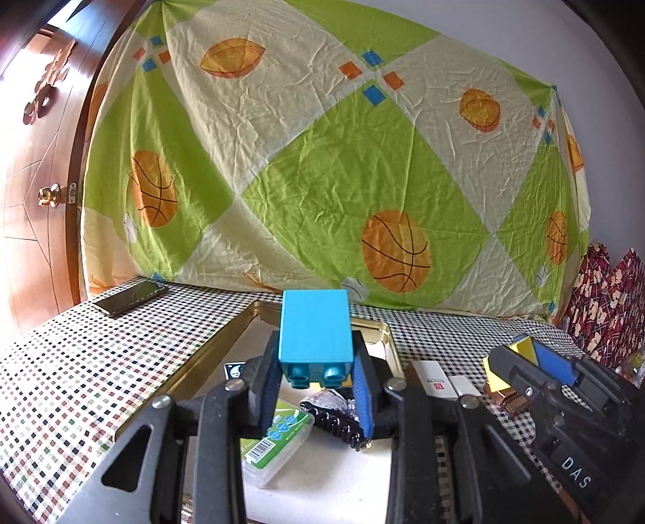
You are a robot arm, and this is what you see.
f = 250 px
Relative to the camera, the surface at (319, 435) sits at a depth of 182 mm.
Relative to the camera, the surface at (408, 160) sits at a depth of 411 mm.
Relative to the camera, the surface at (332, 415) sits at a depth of 179 mm.
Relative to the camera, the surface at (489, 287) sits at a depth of 485 mm.
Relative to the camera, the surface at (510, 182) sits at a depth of 420 mm.
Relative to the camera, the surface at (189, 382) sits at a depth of 192 mm.
